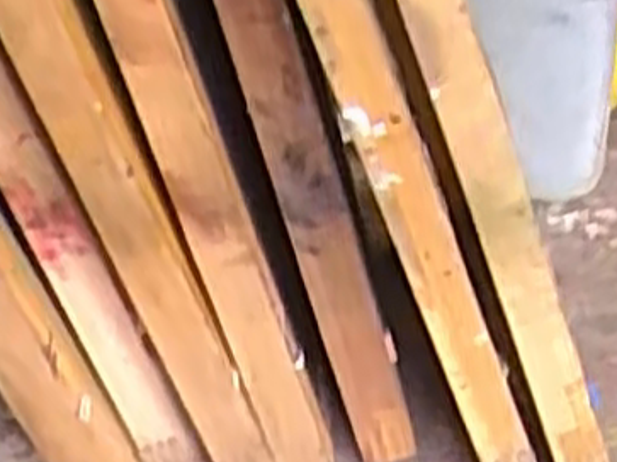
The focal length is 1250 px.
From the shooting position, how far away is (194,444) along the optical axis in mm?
853

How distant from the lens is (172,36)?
72.7 centimetres

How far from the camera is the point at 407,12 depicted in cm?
65.9

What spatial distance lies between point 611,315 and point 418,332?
24.0 cm

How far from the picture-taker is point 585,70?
1102 millimetres

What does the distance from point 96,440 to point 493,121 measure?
1.058 feet

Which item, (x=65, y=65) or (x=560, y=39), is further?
(x=560, y=39)

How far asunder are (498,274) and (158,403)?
243mm

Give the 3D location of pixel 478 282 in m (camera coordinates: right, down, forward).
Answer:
(0.105, 0.032, 0.765)

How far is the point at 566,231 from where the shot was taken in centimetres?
115.6

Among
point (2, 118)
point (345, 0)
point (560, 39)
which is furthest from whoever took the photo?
point (560, 39)

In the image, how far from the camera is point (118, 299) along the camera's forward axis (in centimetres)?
77.7

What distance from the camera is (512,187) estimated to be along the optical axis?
0.724 metres

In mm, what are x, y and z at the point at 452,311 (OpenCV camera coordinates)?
(90, 50, 776)

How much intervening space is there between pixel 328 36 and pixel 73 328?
0.259 m

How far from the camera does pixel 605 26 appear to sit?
1095 mm

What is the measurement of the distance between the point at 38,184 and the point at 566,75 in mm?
531

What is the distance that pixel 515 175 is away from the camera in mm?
722

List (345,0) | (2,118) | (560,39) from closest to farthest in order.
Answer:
(345,0)
(2,118)
(560,39)

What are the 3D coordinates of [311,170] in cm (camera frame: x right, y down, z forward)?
(0.3, -3.7, 76.5)

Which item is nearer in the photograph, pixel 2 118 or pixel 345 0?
pixel 345 0

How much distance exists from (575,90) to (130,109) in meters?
0.504
